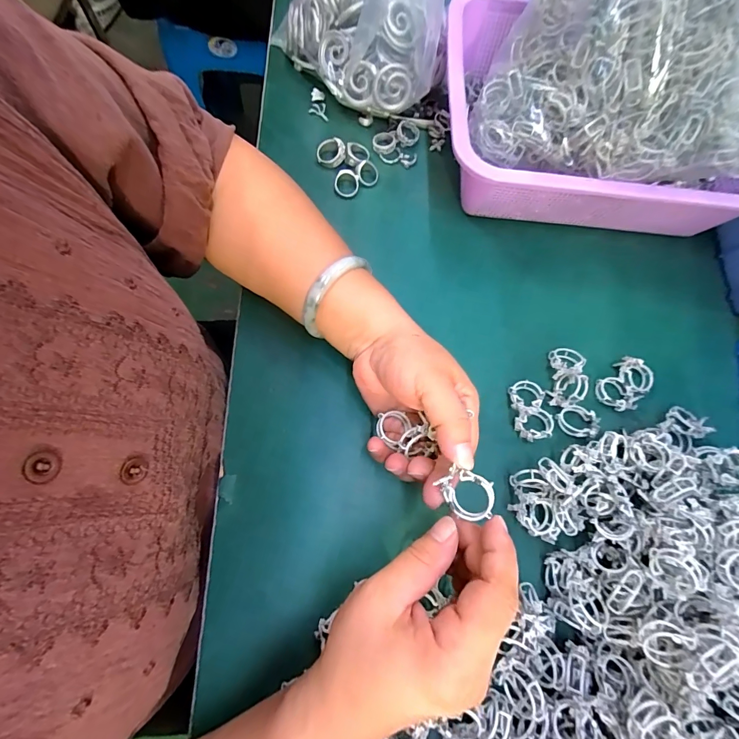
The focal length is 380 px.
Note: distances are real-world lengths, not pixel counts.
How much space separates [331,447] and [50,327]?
187mm

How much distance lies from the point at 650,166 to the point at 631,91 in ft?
0.180

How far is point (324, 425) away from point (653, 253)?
369 mm

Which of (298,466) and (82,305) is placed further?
(298,466)

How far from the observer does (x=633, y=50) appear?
0.265 meters

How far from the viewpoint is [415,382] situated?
22.2 cm

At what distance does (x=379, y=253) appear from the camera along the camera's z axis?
366mm

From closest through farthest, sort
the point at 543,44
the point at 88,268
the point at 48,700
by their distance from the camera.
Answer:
the point at 48,700 → the point at 88,268 → the point at 543,44

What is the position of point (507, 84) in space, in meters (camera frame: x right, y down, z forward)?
(0.114, -0.237, 0.312)

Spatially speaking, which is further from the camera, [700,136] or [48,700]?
[700,136]

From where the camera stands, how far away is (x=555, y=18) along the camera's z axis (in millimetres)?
296

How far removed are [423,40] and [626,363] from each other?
34.5 cm

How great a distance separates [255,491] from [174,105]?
10.12 inches

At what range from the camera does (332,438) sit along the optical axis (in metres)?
0.294

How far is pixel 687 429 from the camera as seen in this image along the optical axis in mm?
312

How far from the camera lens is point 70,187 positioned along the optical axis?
174 millimetres

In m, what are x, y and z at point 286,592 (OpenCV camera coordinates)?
(-0.058, 0.154, 0.261)

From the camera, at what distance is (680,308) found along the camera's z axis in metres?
0.360

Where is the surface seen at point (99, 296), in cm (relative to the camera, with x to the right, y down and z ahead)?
(-12.8, -3.5, 17.9)

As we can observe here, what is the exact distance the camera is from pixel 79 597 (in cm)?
15.4

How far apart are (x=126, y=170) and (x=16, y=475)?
0.163 metres

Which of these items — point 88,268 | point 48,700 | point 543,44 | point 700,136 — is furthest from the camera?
point 543,44
